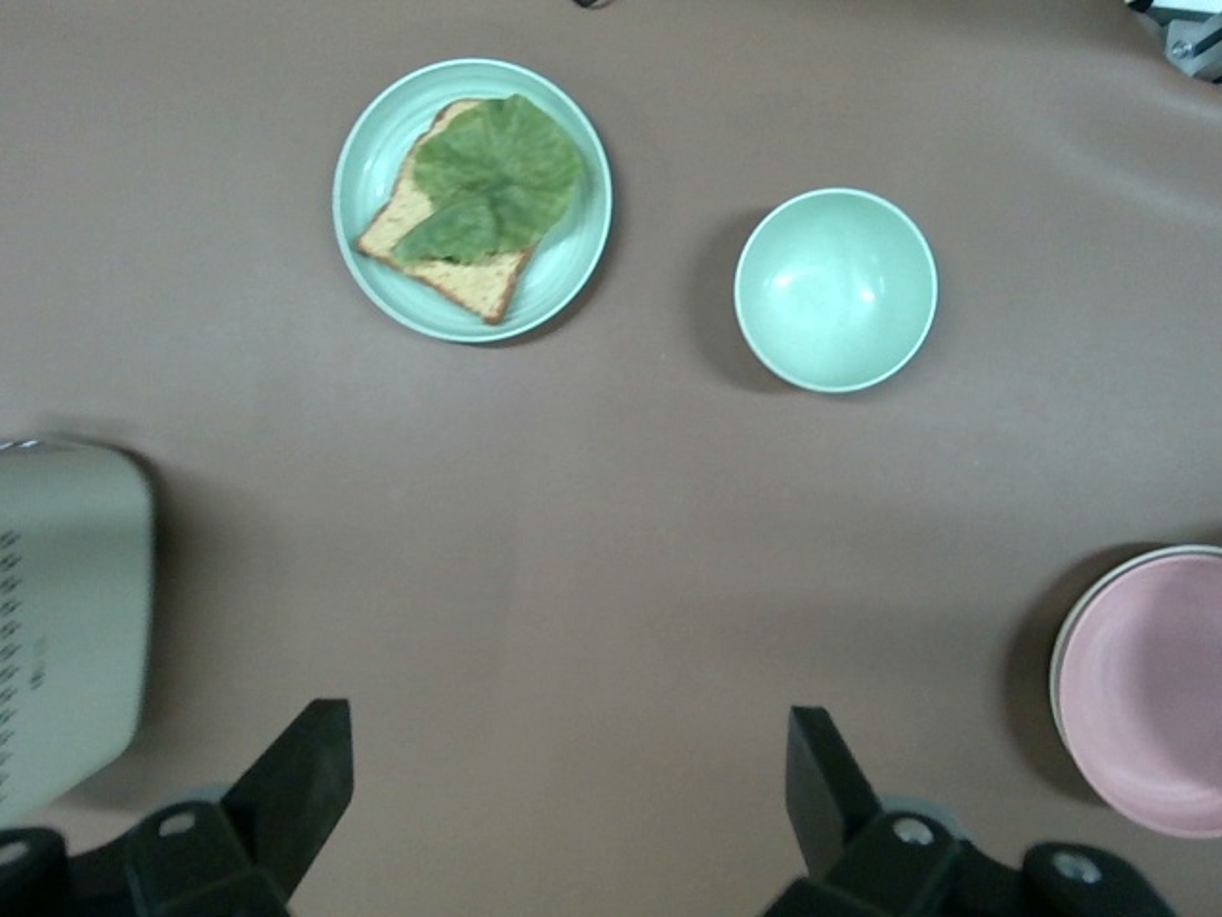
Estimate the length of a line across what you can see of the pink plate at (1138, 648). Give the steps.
Physical size: about 18.5 cm
Edge pixels: (1137, 560), (1137, 822)
Size in the image = 822 - 560 = 262 px
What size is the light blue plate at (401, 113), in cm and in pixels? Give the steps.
Physical size: about 20.1 cm
Edge pixels: (472, 60), (472, 341)
Size in the image = 341 - 60 = 281 px
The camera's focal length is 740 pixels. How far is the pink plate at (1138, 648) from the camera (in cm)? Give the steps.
Distance = focal length * physical size / size in the image = 740 * 18.5 / 262 = 52.3 cm
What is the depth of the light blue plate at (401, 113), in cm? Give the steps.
Distance = focal length * physical size / size in the image = 740 * 20.1 / 281 = 52.9 cm
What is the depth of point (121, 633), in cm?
52.6
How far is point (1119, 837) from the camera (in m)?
0.558
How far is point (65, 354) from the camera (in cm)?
56.6
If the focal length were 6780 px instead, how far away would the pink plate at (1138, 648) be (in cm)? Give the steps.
Distance = focal length * physical size / size in the image = 6780 * 18.5 / 262 = 478.7 cm
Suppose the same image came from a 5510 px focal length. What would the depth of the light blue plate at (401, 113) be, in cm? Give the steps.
Distance = focal length * physical size / size in the image = 5510 * 20.1 / 281 = 394.1 cm
